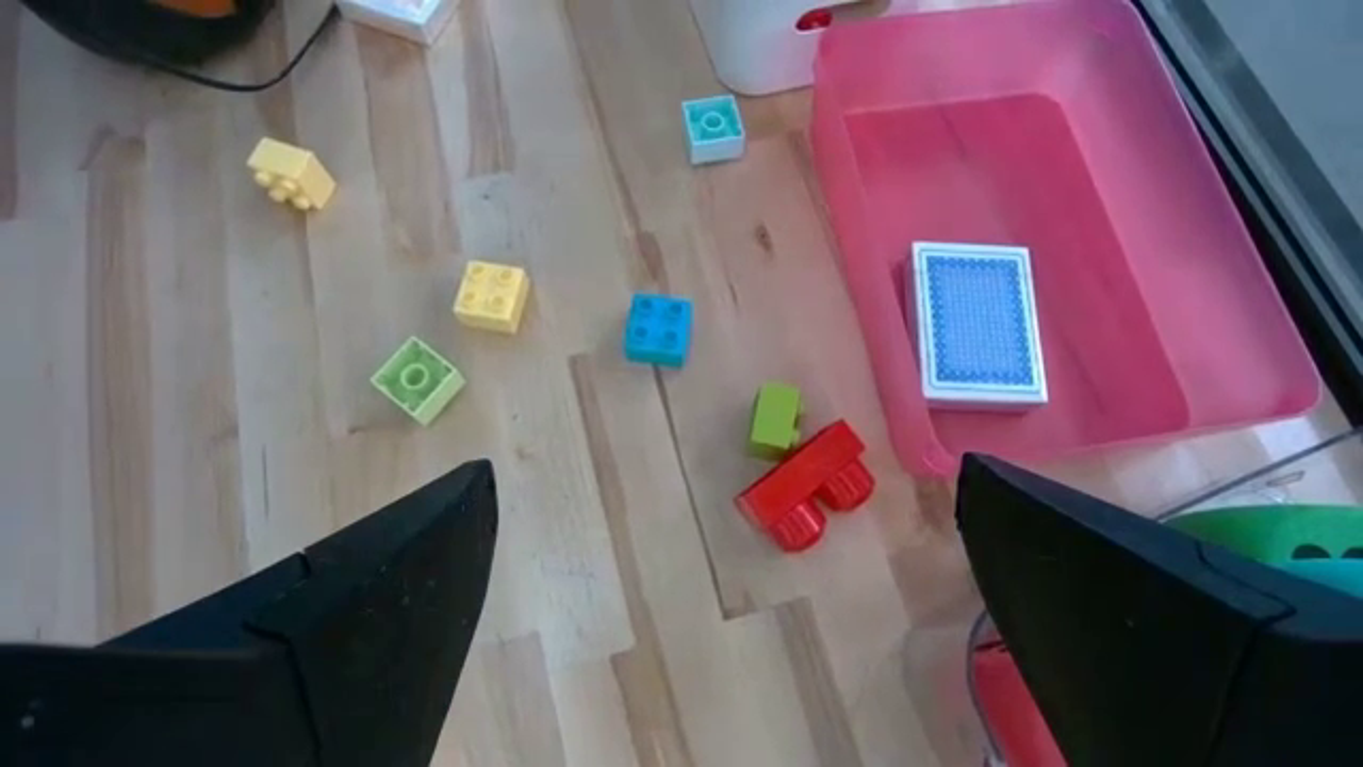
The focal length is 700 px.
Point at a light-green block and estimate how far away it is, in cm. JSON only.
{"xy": [416, 382], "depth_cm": 35.9}
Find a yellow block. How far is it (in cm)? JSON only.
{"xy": [490, 297], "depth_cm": 37.1}
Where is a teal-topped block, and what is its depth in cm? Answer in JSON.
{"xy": [714, 128], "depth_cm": 41.2}
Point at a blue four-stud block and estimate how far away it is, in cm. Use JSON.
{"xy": [659, 331], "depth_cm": 36.5}
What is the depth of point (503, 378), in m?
0.38
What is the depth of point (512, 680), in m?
0.33
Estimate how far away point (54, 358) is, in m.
0.38
